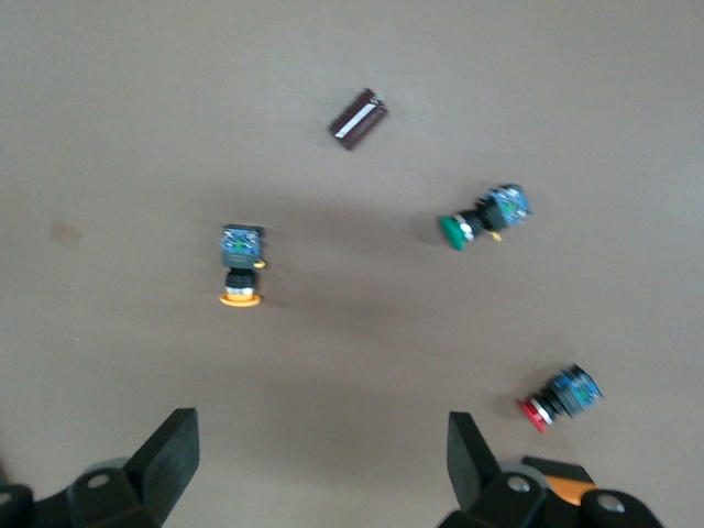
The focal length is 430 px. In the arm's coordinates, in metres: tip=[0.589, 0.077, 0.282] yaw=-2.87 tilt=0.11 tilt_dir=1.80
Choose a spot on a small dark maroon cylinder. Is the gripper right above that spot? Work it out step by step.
Small dark maroon cylinder: pixel (359, 118)
Going straight down, the gripper lands at: (342, 262)
Gap right in the image: about 0.017 m
Gap up in the image: about 0.139 m
Image right, in the arm's axes = (cos(yaw), sin(yaw)) = (cos(-2.87), sin(-2.87)) = (-0.963, -0.268)
Image up, in the arm's axes = (-sin(yaw), cos(yaw)) = (0.268, -0.963)
Move = gap right * image right + gap up * image up = 0.017 * (-0.963, -0.268) + 0.139 * (0.268, -0.963) = (0.021, -0.138) m
New position = tip + move = (0.589, 0.077) + (0.021, -0.138) = (0.610, -0.061) m
Distance to move = sqrt(0.021^2 + (-0.138)^2) = 0.140 m
Lined up (within 0.02 m)? 0.140 >= 0.02, so no
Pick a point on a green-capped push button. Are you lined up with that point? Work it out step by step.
Green-capped push button: pixel (483, 218)
Going straight down, the gripper lands at: (342, 262)
Gap right in the image: about 0.135 m
Gap up in the image: about 0.048 m
Image right, in the arm's axes = (cos(yaw), sin(yaw)) = (cos(-2.87), sin(-2.87)) = (-0.963, -0.268)
Image up, in the arm's axes = (-sin(yaw), cos(yaw)) = (0.268, -0.963)
Move = gap right * image right + gap up * image up = 0.135 * (-0.963, -0.268) + 0.048 * (0.268, -0.963) = (-0.117, -0.082) m
New position = tip + move = (0.589, 0.077) + (-0.117, -0.082) = (0.472, -0.005) m
Distance to move = sqrt((-0.117)^2 + (-0.082)^2) = 0.143 m
Lined up (within 0.02 m)? 0.143 >= 0.02, so no
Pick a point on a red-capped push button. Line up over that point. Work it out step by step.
Red-capped push button: pixel (560, 396)
Going straight down, the gripper lands at: (342, 262)
Gap right in the image: about 0.231 m
Gap up in the image: about -0.145 m
Image right, in the arm's axes = (cos(yaw), sin(yaw)) = (cos(-2.87), sin(-2.87)) = (-0.963, -0.268)
Image up, in the arm's axes = (-sin(yaw), cos(yaw)) = (0.268, -0.963)
Move = gap right * image right + gap up * image up = 0.231 * (-0.963, -0.268) + (-0.145) * (0.268, -0.963) = (-0.261, 0.078) m
New position = tip + move = (0.589, 0.077) + (-0.261, 0.078) = (0.328, 0.155) m
Distance to move = sqrt((-0.261)^2 + 0.078^2) = 0.272 m
Lined up already (within 0.02 m)? 0.272 >= 0.02, so no
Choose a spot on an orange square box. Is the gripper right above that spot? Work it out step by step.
Orange square box: pixel (567, 484)
Going straight down, the gripper lands at: (342, 262)
Gap right in the image: about 0.248 m
Gap up in the image: about -0.252 m
Image right, in the arm's axes = (cos(yaw), sin(yaw)) = (cos(-2.87), sin(-2.87)) = (-0.963, -0.268)
Image up, in the arm's axes = (-sin(yaw), cos(yaw)) = (0.268, -0.963)
Move = gap right * image right + gap up * image up = 0.248 * (-0.963, -0.268) + (-0.252) * (0.268, -0.963) = (-0.306, 0.176) m
New position = tip + move = (0.589, 0.077) + (-0.306, 0.176) = (0.283, 0.253) m
Distance to move = sqrt((-0.306)^2 + 0.176^2) = 0.353 m
Lined up (within 0.02 m)? 0.353 >= 0.02, so no
